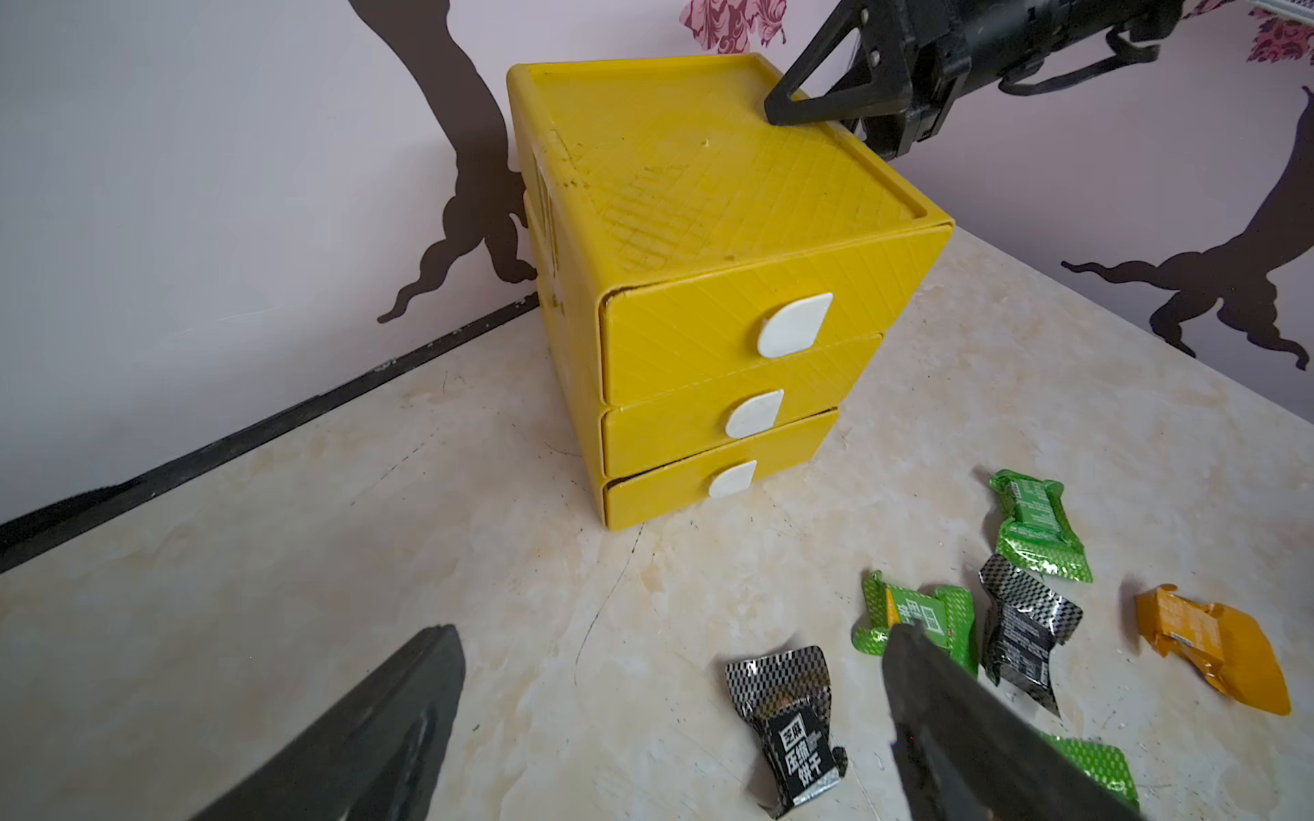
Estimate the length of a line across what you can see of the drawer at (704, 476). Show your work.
Physical size ≈ 18.1 cm
Edge pixels: (603, 510), (825, 436)
Apparent size = √((825 - 603)² + (510 - 436)²) = 234 px
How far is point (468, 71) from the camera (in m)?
0.370
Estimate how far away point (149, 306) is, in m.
0.312
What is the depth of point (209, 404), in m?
0.362
